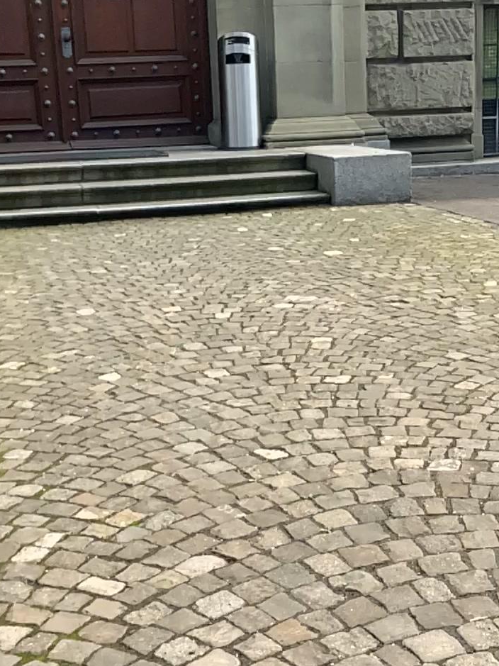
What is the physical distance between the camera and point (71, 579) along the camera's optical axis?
277cm

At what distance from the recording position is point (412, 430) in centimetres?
373

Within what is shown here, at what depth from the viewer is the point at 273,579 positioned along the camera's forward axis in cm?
272

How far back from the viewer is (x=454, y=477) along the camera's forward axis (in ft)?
10.9

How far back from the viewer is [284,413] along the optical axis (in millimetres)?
3939

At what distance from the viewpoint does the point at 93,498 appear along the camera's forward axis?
327cm

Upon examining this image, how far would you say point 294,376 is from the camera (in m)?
4.38

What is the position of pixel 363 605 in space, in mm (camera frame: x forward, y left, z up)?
(2560, -259, -614)

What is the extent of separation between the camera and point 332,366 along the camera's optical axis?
14.8 feet

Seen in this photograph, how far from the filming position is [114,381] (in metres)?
4.43
